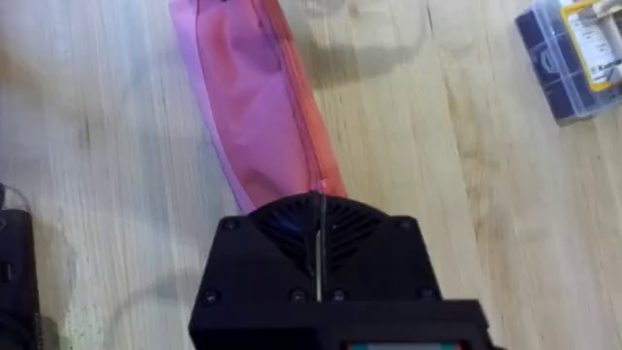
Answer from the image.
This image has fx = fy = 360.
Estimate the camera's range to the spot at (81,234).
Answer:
11.1 inches
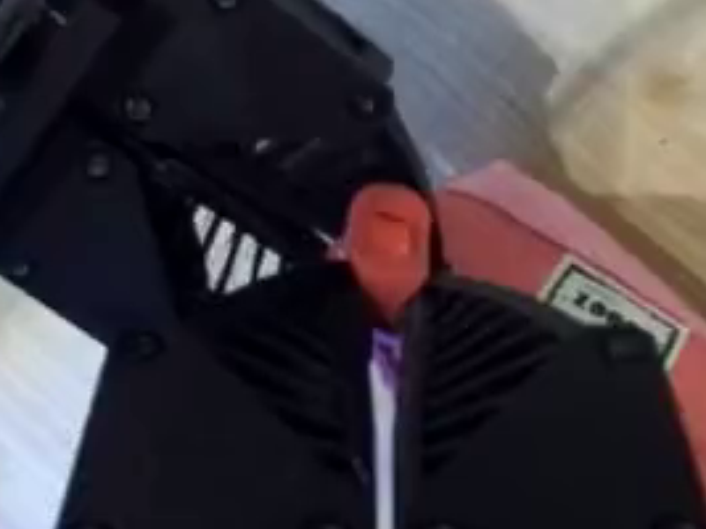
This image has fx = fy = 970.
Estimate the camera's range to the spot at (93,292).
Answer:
8.1 inches
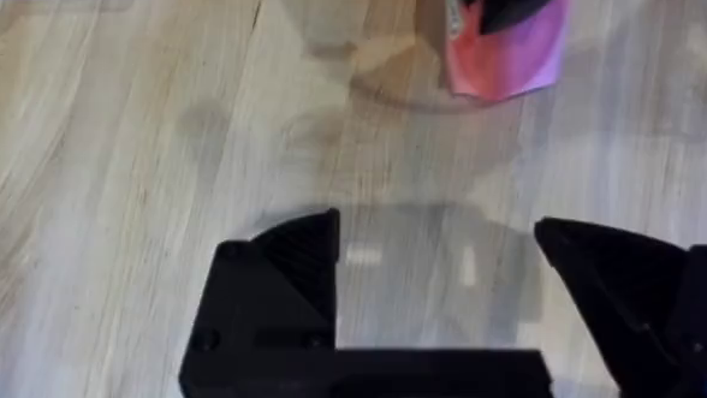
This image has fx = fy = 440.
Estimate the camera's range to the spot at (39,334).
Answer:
13.5 inches
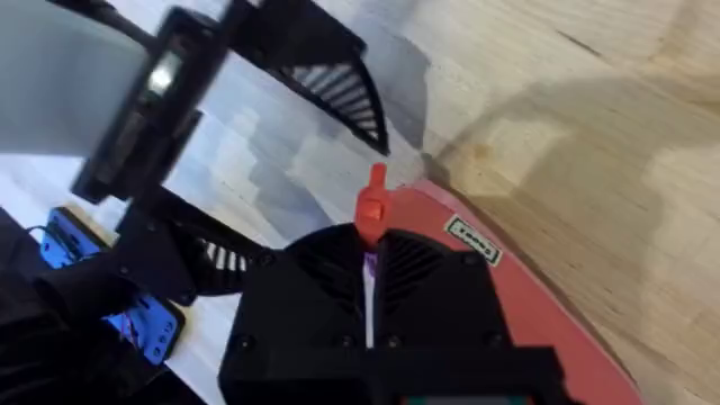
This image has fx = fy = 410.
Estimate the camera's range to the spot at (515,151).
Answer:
10.7 inches
